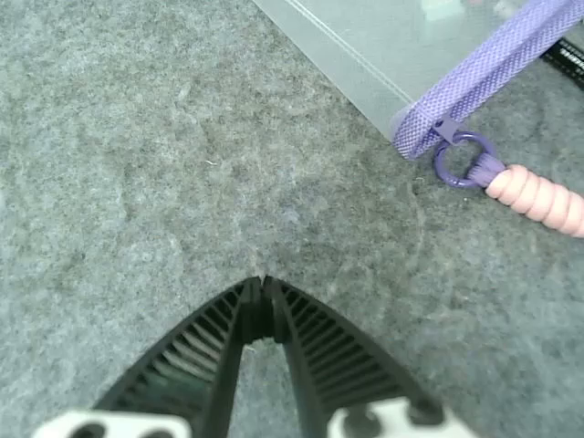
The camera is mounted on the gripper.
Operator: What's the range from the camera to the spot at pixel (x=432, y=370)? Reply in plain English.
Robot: The camera sees the spot at pixel (x=432, y=370) at a depth of 156 mm.
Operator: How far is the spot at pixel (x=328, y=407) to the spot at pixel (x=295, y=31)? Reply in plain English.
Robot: In the real scene, the spot at pixel (x=328, y=407) and the spot at pixel (x=295, y=31) are separated by 151 mm, point to point.
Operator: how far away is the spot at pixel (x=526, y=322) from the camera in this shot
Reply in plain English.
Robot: The spot at pixel (x=526, y=322) appears at a camera distance of 159 mm.
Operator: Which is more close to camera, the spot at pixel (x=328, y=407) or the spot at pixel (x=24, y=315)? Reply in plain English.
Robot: Comparing how far the spot at pixel (x=328, y=407) and the spot at pixel (x=24, y=315) are from the camera, the nearer is the spot at pixel (x=328, y=407).
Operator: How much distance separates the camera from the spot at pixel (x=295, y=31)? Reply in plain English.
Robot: Looking through the camera, the spot at pixel (x=295, y=31) is about 177 mm away.
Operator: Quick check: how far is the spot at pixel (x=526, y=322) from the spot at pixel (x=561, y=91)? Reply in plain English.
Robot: A string stretched from the spot at pixel (x=526, y=322) to the spot at pixel (x=561, y=91) would measure 96 mm.
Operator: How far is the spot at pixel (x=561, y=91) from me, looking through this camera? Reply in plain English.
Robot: The spot at pixel (x=561, y=91) sits 173 mm from the camera.
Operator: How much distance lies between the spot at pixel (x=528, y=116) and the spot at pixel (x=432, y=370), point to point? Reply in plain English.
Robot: Measured in 3D, the distance from the spot at pixel (x=528, y=116) to the spot at pixel (x=432, y=370) is 109 mm.
